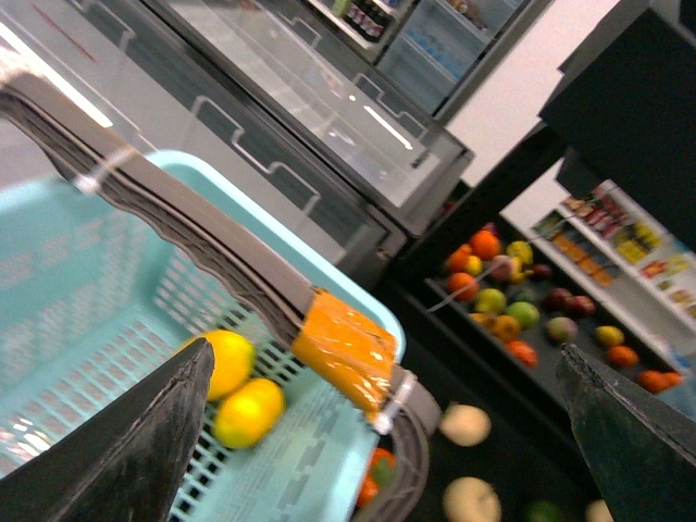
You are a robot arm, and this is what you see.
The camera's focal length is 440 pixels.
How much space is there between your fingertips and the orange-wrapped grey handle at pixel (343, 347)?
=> 3.7 inches
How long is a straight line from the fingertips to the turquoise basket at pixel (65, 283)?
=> 13.7 inches
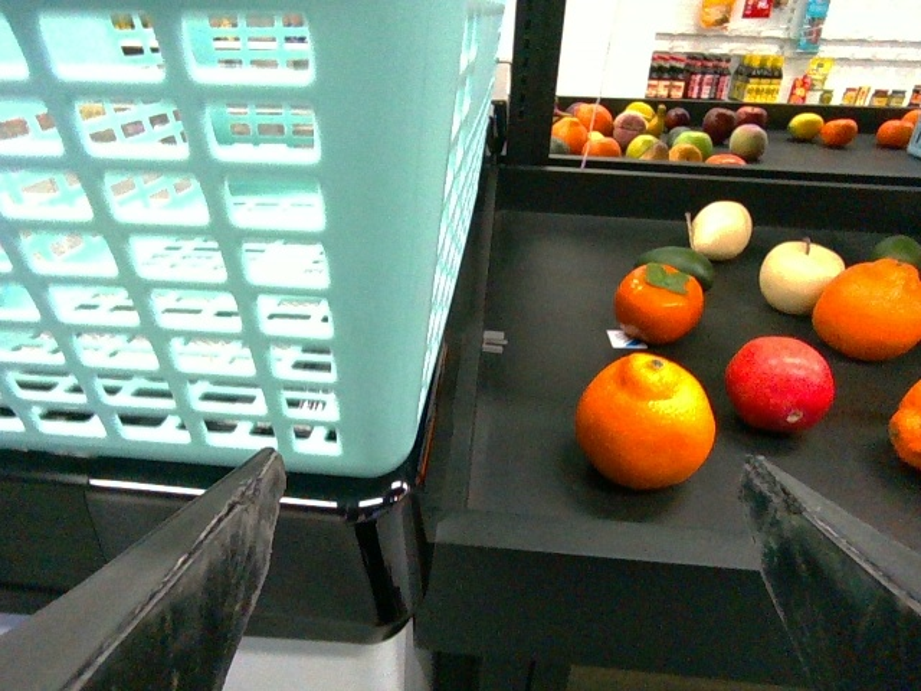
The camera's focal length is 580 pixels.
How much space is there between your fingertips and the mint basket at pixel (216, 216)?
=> 3.8 inches
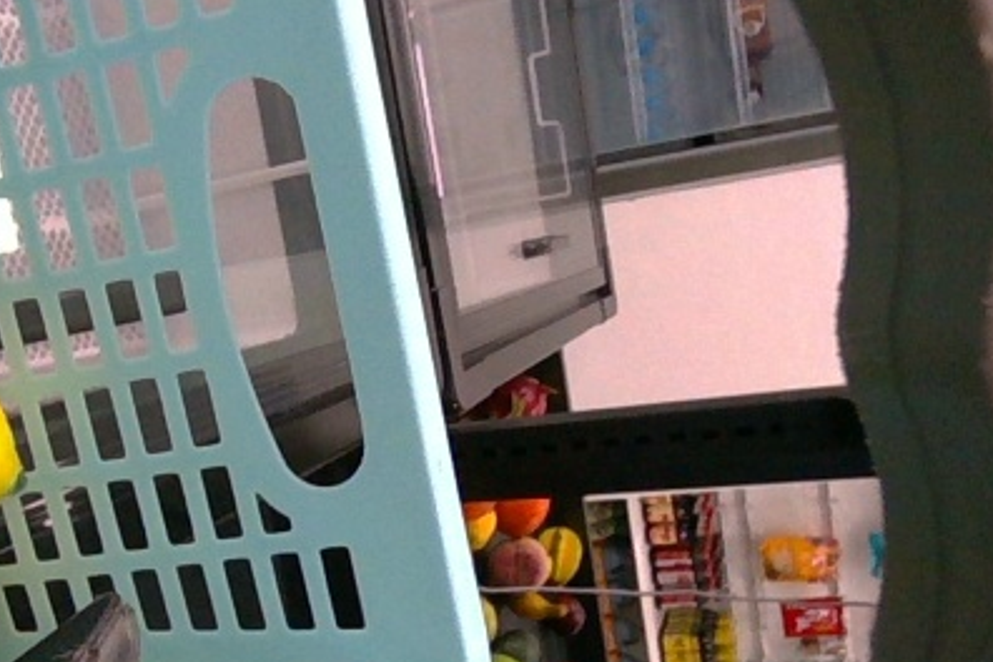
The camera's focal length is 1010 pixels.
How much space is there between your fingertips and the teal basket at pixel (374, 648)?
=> 7.6 inches
